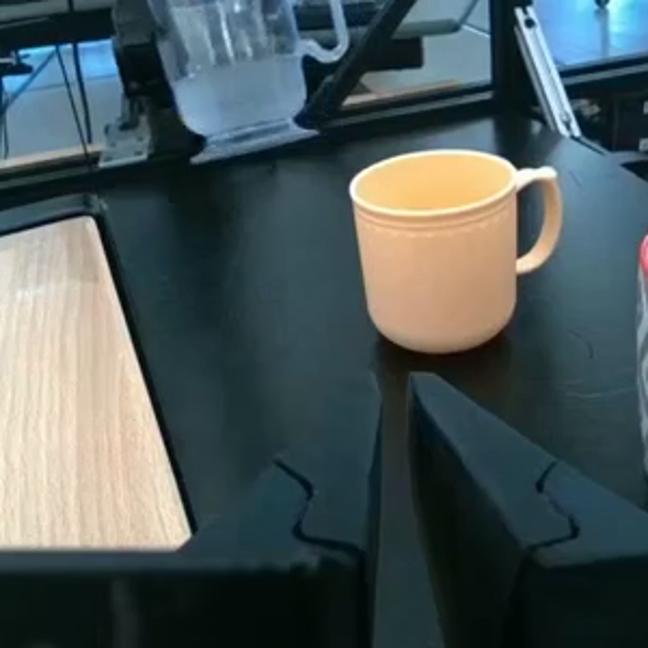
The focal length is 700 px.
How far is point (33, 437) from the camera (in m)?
0.304
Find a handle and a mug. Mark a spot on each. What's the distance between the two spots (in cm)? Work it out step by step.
Handle: at (543, 176), depth ~ 37.4 cm
Mug: at (456, 316), depth ~ 36.2 cm
Difference in the image plane ~ 8.9 cm
Depth difference = 37.4 - 36.2 = 1.2 cm
Total distance = sqrt(difference in the image plane**2 + depth difference**2) = sqrt(8.9**2 + 1.2**2) = 9.0 cm
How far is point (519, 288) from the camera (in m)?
0.440
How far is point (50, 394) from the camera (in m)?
0.331
